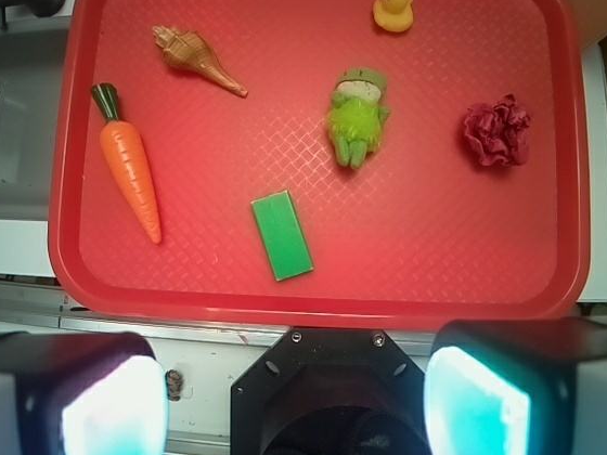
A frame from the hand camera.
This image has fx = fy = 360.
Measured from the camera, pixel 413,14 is 29.0 centimeters away.
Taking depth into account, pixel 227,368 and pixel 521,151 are 26.6 centimeters apart.
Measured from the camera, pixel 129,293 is 26.0 centimeters away.
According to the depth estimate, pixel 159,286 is 26.5 centimeters from the camera.
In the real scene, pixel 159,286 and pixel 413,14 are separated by 29.9 centimeters, point to point.
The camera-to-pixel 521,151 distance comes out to 25.3 centimeters.
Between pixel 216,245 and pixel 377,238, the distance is 12.2 centimeters.
